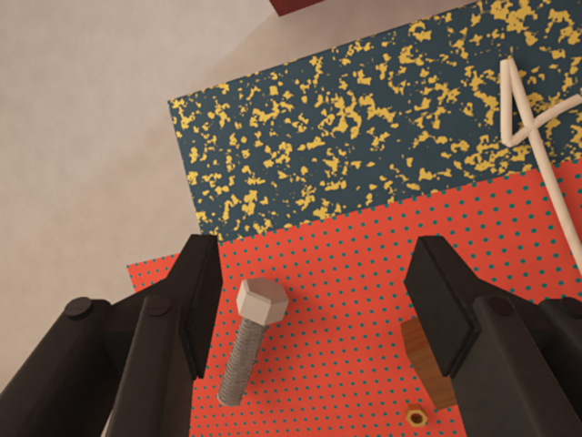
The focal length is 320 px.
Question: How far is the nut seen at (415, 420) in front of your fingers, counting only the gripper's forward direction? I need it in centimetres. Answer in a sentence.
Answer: Moving straight along its axis, the tool tip reaches the level of the nut seen at (415, 420) after 3.7 cm.

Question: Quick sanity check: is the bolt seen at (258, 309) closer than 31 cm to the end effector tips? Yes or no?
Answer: yes

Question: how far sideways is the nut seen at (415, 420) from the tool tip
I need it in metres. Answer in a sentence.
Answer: The lateral move that lines the hand up with the nut seen at (415, 420) is 0.082 m to the right.

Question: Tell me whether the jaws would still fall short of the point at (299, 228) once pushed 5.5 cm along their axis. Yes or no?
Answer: yes

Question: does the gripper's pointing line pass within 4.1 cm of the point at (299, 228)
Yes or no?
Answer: no

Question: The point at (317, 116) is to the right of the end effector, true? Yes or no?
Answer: yes

